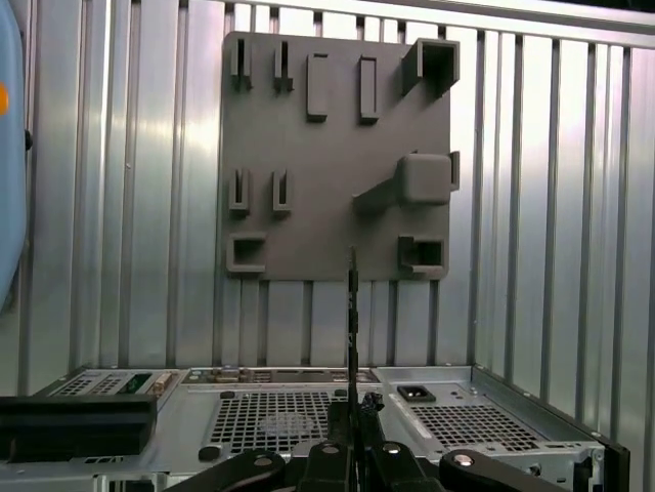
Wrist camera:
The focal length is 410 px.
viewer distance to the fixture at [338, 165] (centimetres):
36.4
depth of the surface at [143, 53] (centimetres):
34.6
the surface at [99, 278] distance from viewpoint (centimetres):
34.3
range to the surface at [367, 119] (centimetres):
35.9
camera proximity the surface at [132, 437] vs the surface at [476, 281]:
surface at [132, 437]
